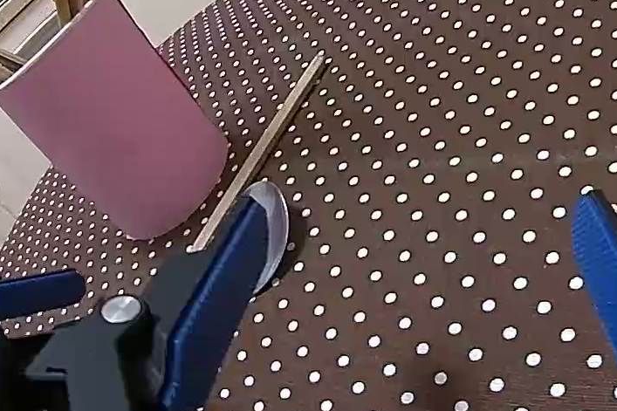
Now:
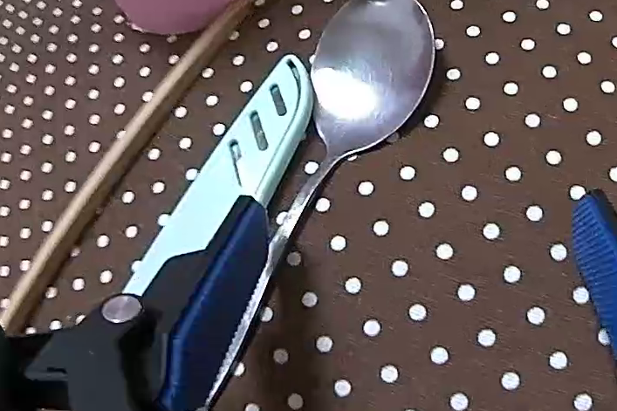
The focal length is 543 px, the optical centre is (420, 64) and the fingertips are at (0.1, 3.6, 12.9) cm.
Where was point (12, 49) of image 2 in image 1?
[51, 263]
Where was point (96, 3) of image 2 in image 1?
[103, 225]
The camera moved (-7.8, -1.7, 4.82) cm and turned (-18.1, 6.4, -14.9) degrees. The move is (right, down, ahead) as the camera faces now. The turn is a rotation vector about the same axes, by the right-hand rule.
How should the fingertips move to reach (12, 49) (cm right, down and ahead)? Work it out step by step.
In image 1: (51, 263)
Lens distortion: too large to triangulate
Estimated depth ≈ 19.4 cm
Right of the camera ≈ -18.5 cm
Down from the camera ≈ -0.7 cm
Offset = (right, down, depth) - fingertips = (-18.5, -0.7, 19.4) - (0.1, 3.6, 12.9) = (-18.6, -4.3, 6.5) cm
Between the fingers? no
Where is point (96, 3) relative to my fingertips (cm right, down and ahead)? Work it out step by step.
In image 1: (103, 225)
Lens distortion: too large to triangulate
Estimated depth ≈ 19.9 cm
Right of the camera ≈ -13.7 cm
Down from the camera ≈ -2.6 cm
Offset = (right, down, depth) - fingertips = (-13.7, -2.6, 19.9) - (0.1, 3.6, 12.9) = (-13.8, -6.2, 7.0) cm
Between the fingers? no
